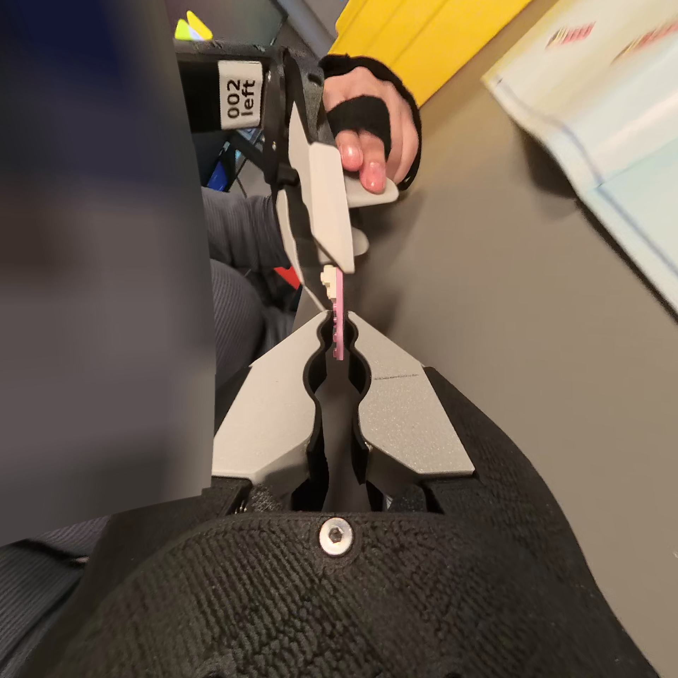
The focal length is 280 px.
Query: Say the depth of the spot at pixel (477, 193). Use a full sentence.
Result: The camera sees the spot at pixel (477, 193) at a depth of 18.3 cm.
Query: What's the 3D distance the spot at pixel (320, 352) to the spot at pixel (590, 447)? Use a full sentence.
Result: A string stretched from the spot at pixel (320, 352) to the spot at pixel (590, 447) would measure 9.3 cm.
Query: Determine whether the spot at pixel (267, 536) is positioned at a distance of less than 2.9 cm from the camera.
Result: no
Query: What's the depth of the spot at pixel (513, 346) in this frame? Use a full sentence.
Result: The range from the camera to the spot at pixel (513, 346) is 12.4 cm.
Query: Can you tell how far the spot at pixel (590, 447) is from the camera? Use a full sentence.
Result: Along the camera's viewing axis, the spot at pixel (590, 447) is 9.1 cm out.
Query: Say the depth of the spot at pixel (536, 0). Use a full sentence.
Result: From where the picture was taken, the spot at pixel (536, 0) is about 22.5 cm away.
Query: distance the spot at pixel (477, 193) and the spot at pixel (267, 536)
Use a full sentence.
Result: The direct distance between the spot at pixel (477, 193) and the spot at pixel (267, 536) works out to 21.1 cm.
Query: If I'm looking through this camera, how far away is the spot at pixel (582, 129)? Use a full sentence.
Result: The estimated depth of the spot at pixel (582, 129) from the camera is 11.9 cm.
